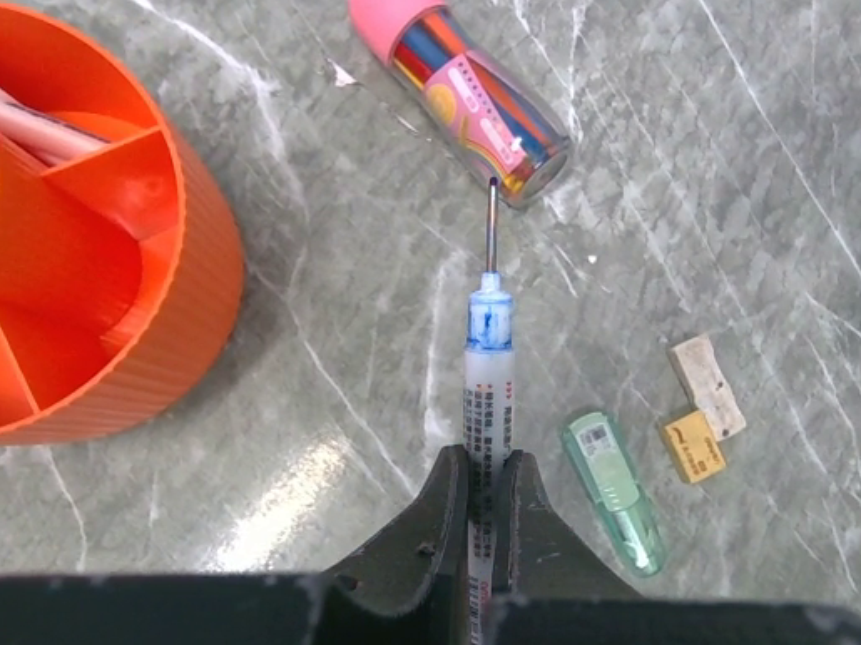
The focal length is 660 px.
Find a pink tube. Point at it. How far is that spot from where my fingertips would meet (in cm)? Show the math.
Where the fingertips would meet: pixel (496, 466), depth: about 14.9 cm
Pink tube: pixel (467, 101), depth: about 30.5 cm
Ahead = object depth - fingertip depth = 30.5 - 14.9 = 15.6 cm
Right of the fingertips: about -2.0 cm
Down from the fingertips: about -15.2 cm
Straight-line distance = sqrt(ahead^2 + right^2 + down^2) = sqrt(15.6^2 + (-2.0)^2 + (-15.2)^2) = 21.9 cm
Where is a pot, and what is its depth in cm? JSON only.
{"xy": [107, 284], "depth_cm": 25.7}
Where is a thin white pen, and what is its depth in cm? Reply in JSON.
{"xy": [490, 385], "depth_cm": 13.6}
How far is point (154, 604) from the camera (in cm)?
3.3
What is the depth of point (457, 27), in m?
0.314
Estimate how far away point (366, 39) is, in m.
0.321
